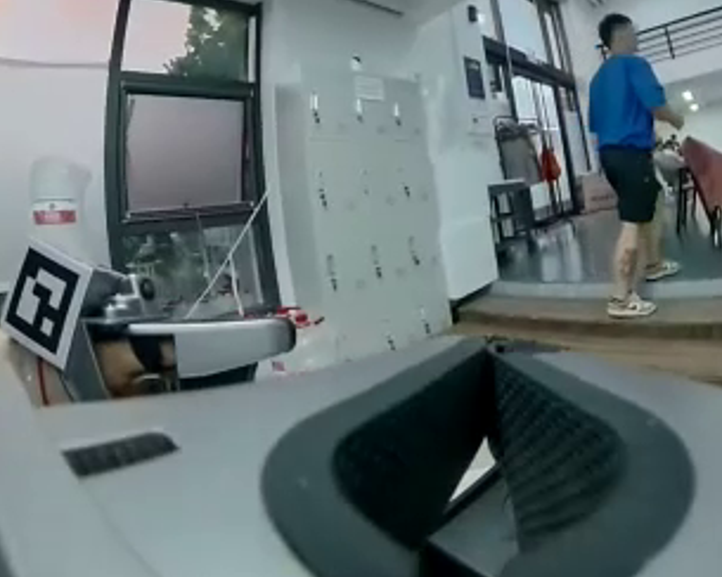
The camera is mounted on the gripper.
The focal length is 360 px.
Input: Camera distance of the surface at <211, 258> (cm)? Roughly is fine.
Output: 253 cm.
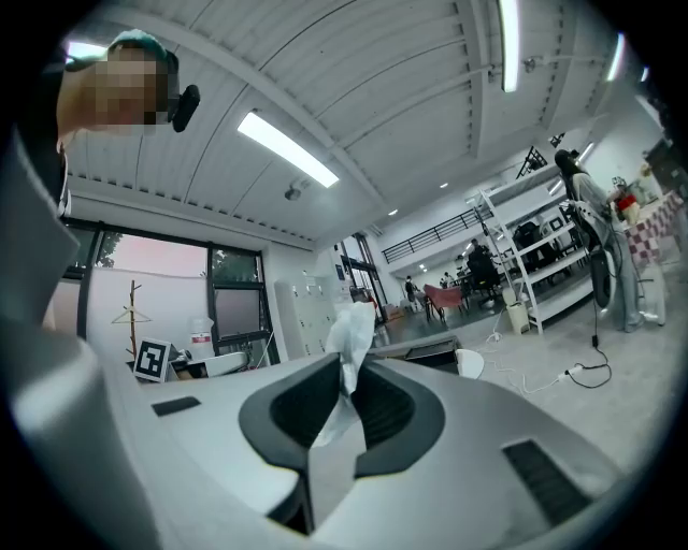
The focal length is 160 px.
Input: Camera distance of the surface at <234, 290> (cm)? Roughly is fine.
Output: 241 cm.
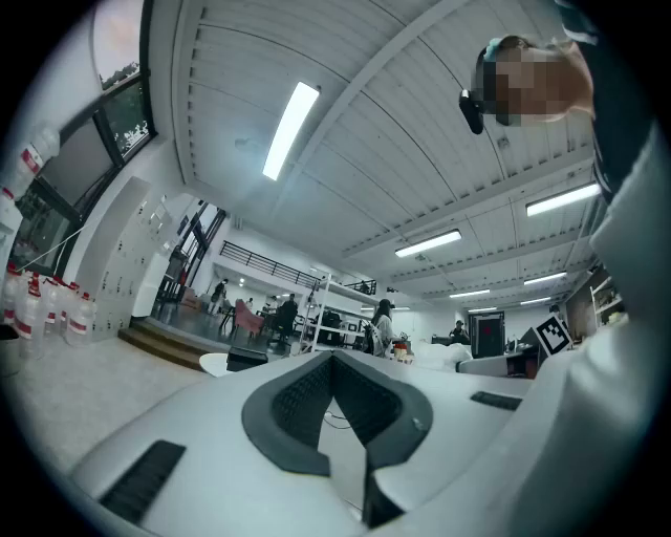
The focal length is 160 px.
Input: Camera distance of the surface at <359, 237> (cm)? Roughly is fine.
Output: 336 cm.
